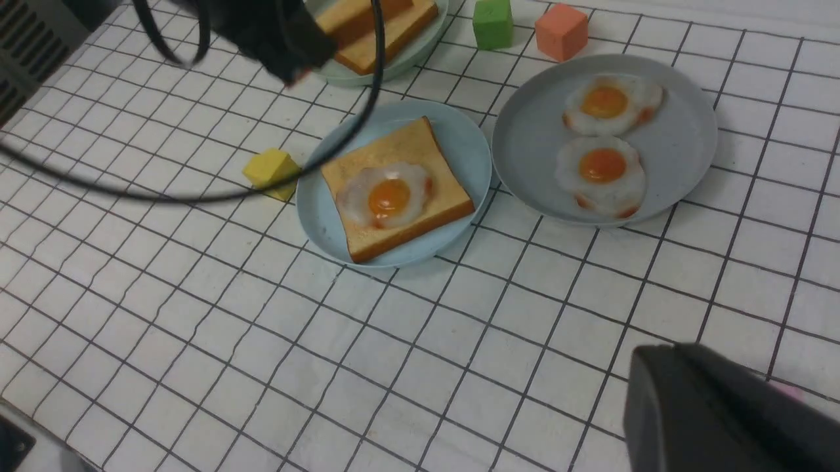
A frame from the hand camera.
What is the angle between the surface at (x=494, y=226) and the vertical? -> 90 deg
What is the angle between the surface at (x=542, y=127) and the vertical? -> 87 deg
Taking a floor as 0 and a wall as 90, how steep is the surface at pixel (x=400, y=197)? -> 8 deg
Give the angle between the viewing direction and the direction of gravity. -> 35 deg
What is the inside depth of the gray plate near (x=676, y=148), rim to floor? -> 0.016 m
